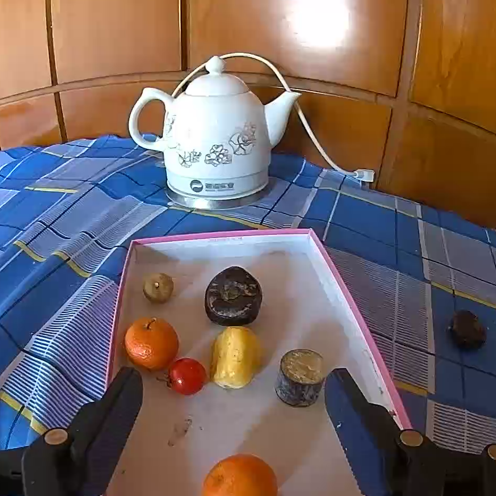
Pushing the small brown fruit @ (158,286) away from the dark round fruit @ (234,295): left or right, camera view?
left

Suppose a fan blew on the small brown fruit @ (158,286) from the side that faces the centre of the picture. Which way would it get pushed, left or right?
left

